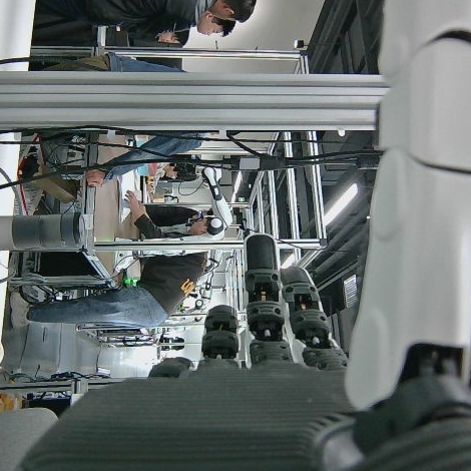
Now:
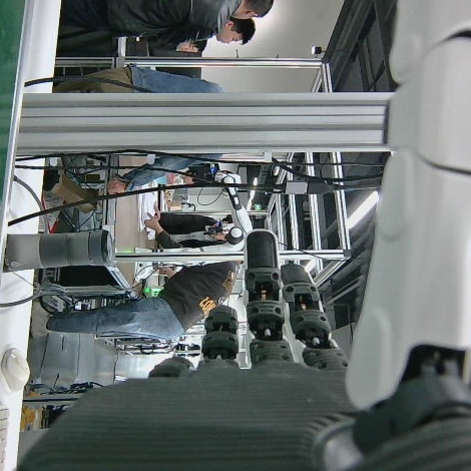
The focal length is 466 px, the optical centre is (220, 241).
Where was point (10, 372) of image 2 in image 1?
out of view
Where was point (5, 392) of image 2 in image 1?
out of view
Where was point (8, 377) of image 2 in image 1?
out of view
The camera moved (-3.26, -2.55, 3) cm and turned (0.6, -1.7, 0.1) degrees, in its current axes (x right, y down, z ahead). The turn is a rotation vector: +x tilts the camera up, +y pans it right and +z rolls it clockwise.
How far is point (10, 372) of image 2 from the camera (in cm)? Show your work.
Match in image 1: out of view, so can't triangulate
Estimated depth ≈ 92.2 cm
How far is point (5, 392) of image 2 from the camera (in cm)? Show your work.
Match in image 1: out of view, so can't triangulate
Estimated depth ≈ 92.5 cm
